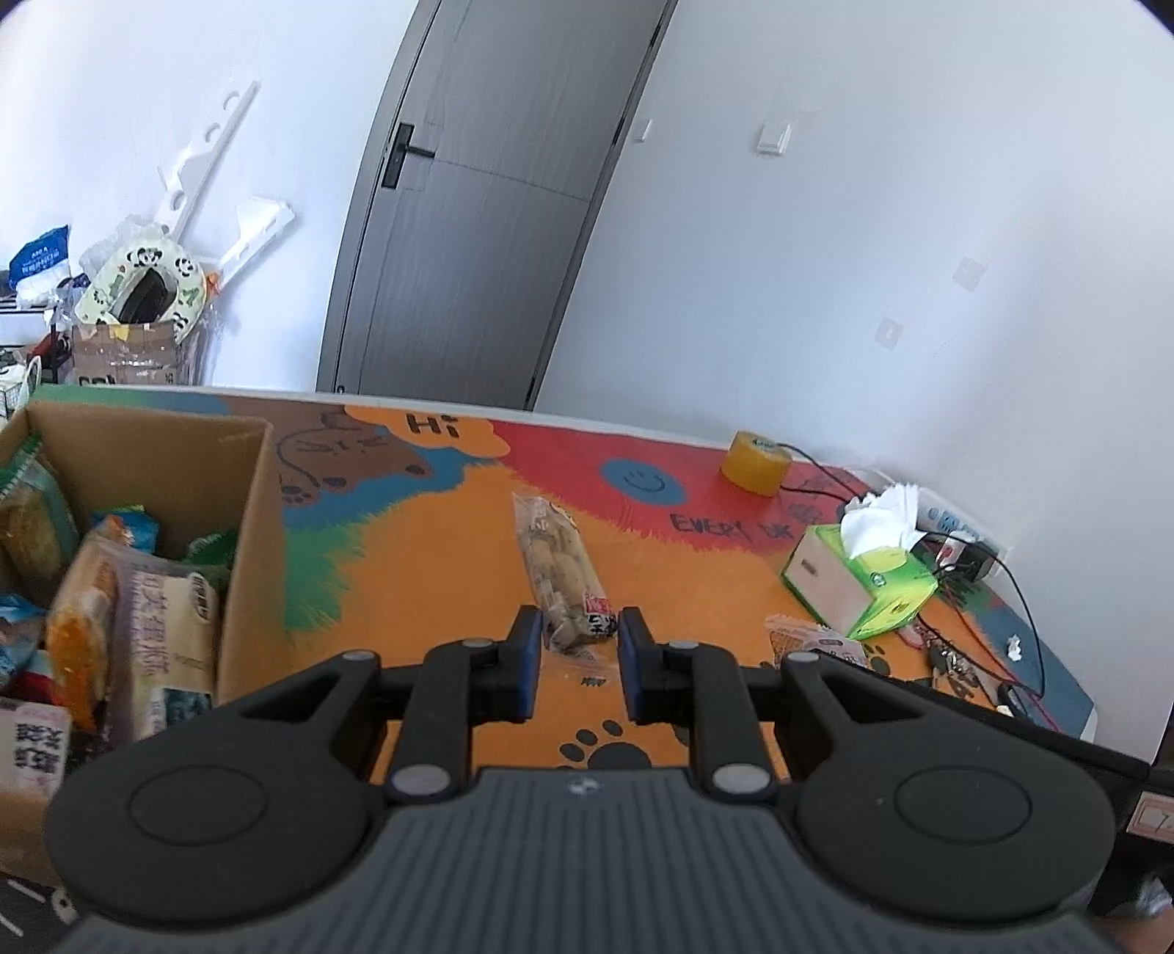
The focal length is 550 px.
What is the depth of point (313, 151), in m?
1.321
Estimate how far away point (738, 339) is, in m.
1.208
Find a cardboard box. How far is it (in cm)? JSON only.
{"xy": [250, 514], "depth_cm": 17.5}
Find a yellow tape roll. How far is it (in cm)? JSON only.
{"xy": [760, 463], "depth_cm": 61.8}
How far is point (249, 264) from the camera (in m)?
1.425
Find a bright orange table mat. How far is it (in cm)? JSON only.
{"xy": [441, 558], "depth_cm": 35.1}
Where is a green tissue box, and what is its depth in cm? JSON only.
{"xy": [859, 580], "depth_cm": 39.3}
